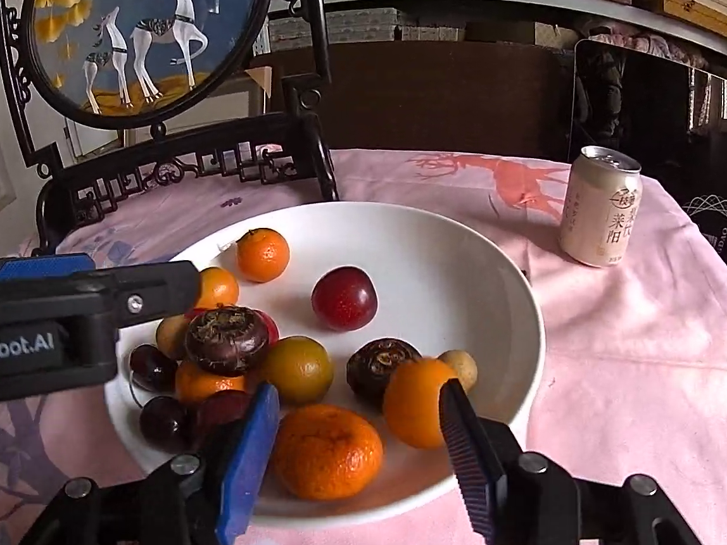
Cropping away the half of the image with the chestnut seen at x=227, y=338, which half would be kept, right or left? Right
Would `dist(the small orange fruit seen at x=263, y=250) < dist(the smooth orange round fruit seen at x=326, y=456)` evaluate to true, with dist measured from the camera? No
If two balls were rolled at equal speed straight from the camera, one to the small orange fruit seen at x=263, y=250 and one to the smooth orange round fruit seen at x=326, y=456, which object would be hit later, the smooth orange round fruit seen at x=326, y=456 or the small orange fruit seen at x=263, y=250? The small orange fruit
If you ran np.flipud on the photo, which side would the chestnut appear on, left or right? Left
